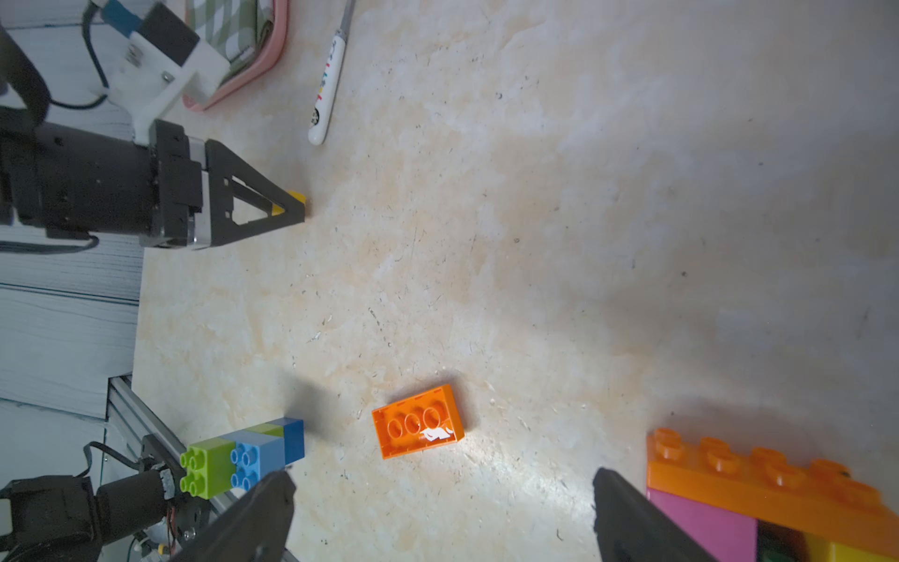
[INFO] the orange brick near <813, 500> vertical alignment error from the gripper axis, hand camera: down by 11 millimetres
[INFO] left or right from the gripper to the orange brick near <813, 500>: right
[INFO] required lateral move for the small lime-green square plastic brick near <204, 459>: left
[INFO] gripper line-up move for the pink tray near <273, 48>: left by 170 millimetres, then up by 155 millimetres
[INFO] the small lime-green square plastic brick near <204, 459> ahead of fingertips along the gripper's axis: 89 millimetres
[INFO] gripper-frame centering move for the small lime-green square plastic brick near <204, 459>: left by 171 millimetres, then down by 108 millimetres
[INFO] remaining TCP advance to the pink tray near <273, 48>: 314 millimetres
